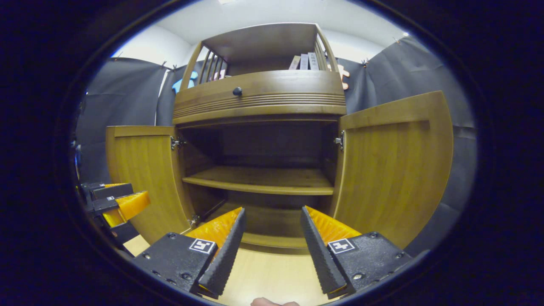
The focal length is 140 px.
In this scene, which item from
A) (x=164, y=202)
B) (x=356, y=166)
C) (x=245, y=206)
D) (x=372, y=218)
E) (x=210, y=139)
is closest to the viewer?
(x=372, y=218)

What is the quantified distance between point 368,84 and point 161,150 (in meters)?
1.40

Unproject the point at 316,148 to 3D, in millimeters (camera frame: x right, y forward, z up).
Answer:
(205, 601, 41)

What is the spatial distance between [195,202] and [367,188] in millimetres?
598

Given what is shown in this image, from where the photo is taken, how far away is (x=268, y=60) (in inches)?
24.96

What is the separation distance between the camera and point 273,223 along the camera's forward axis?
57.0 centimetres

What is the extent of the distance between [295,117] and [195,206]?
55.0 cm

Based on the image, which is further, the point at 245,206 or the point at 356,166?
the point at 245,206

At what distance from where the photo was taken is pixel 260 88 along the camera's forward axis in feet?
1.03

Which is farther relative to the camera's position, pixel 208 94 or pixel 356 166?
pixel 208 94

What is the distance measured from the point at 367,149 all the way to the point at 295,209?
614 mm

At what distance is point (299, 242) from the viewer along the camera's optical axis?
1.414 ft

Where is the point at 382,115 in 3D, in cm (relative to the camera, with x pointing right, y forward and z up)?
(15.8, 13.8, 6.6)

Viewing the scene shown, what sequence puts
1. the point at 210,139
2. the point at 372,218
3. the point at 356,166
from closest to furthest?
the point at 372,218, the point at 356,166, the point at 210,139

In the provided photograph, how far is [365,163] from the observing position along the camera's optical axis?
0.650ft

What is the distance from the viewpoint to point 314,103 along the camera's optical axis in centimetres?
29.4

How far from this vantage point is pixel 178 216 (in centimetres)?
37.3

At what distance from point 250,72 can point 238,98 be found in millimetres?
513

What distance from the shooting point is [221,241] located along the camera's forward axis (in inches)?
3.20

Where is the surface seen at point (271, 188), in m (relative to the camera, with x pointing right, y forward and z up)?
(-0.003, 0.364, -0.100)

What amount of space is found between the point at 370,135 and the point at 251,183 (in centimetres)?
34.1

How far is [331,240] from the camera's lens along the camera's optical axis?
0.244 feet

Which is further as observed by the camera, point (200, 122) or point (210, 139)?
point (210, 139)
